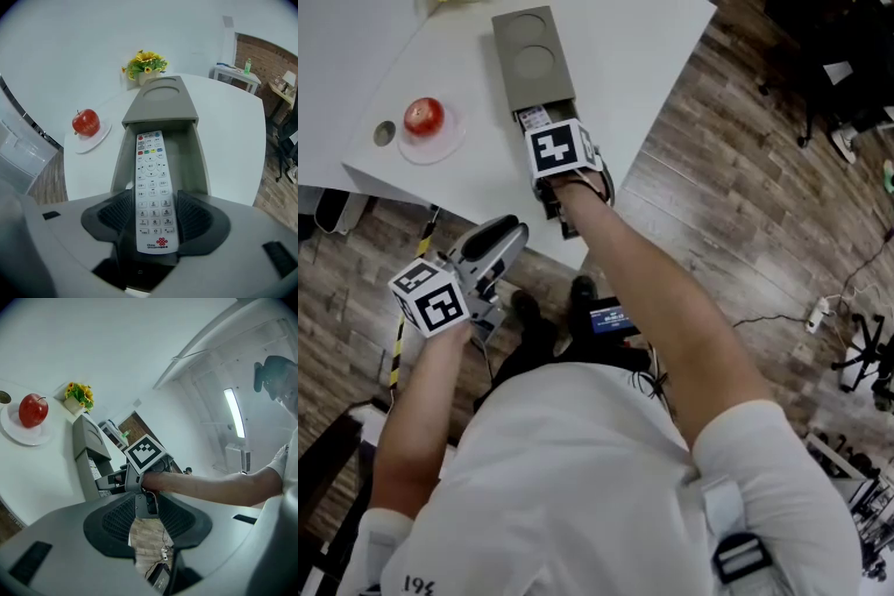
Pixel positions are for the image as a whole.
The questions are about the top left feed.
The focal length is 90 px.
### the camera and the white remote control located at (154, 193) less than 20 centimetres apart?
yes

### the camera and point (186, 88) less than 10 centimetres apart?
no

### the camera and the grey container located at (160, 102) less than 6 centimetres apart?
no

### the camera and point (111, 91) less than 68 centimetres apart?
yes

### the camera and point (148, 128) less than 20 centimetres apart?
yes

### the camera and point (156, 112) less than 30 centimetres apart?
yes

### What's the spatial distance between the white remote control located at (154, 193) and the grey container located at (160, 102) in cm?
14.9 centimetres

